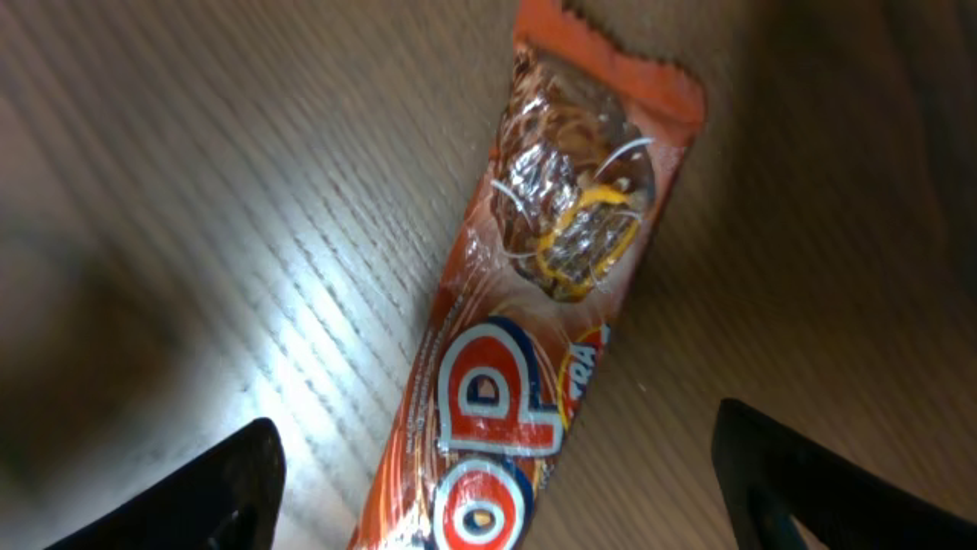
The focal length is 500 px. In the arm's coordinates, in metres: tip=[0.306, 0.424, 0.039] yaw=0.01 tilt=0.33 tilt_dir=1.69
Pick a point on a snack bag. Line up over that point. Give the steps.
Snack bag: pixel (605, 109)
Going straight down, the gripper lands at: (487, 407)
Error right in the image ≈ 0.026 m
Error up in the image ≈ 0.070 m
Image right, in the arm's axes = (cos(yaw), sin(yaw)) = (cos(0.01), sin(0.01)) = (1.000, 0.010)
Image up, in the arm's axes = (-sin(yaw), cos(yaw)) = (-0.010, 1.000)
Move = error right × image right + error up × image up = 0.026 × (1.000, 0.010) + 0.070 × (-0.010, 1.000) = (0.025, 0.070) m
Goal = tip + move = (0.306, 0.424) + (0.025, 0.070) = (0.331, 0.494) m
Distance to move = √(0.025² + 0.070²) = 0.074 m
Lined up to begin with (within 0.02 m)? 0.074 ≥ 0.02, so no
